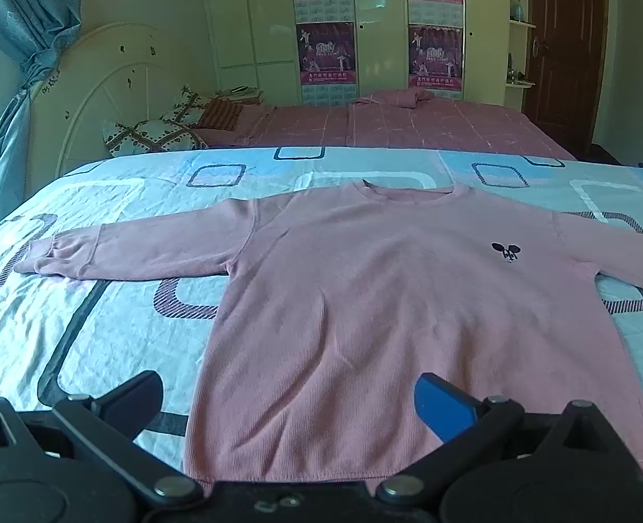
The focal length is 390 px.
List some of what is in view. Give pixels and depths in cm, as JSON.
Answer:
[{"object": "bed", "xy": [14, 325], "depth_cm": 40.1}, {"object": "blue curtain", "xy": [14, 35], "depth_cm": 74.2}]

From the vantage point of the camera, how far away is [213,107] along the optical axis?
188.9cm

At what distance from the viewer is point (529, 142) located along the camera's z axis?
148.9 cm

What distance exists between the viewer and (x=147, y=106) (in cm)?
158.8

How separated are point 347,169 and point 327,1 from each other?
84.89 inches

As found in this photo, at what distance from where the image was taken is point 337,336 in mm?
405

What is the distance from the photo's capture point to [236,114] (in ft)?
6.55

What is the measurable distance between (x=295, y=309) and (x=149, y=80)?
1672mm

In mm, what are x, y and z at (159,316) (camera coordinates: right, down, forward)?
(-193, 65, 432)

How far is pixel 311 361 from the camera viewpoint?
378mm

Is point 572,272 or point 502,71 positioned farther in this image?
point 502,71

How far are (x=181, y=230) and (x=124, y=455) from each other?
563mm

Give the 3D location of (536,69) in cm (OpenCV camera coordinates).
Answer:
(190.3, -168.4, 270.0)

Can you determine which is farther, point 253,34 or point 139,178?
point 253,34

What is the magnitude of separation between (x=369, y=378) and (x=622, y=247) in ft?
1.71

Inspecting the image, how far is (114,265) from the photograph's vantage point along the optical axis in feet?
1.68

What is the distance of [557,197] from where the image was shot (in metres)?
0.65

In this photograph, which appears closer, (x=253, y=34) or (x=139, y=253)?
(x=139, y=253)
